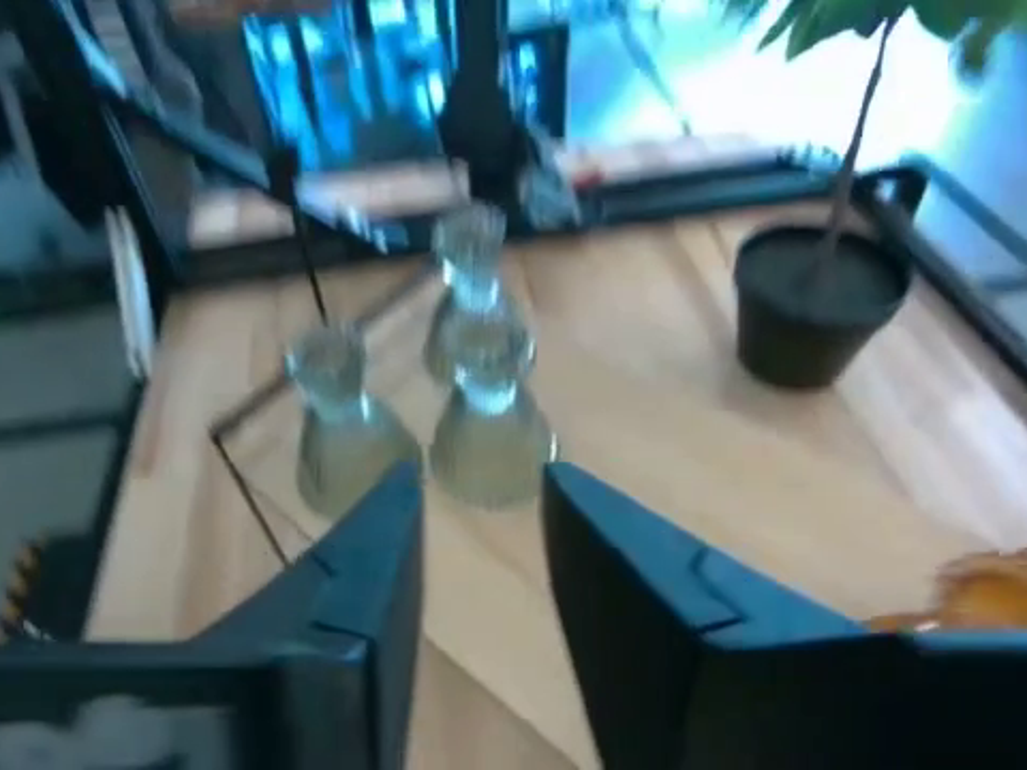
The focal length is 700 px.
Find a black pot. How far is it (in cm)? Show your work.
Position in the image: (816, 300)
Edges: (822, 229), (822, 386)
Size in the image = 386 - 229 = 157 px
True size ~ 12.4 cm
Depth = focal length * true size / size in the image = 700 * 12.4 / 157 = 55.3 cm
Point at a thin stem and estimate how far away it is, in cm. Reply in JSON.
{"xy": [874, 78], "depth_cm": 42.3}
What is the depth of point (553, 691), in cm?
28.9
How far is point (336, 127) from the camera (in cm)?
260.6
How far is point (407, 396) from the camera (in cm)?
41.1
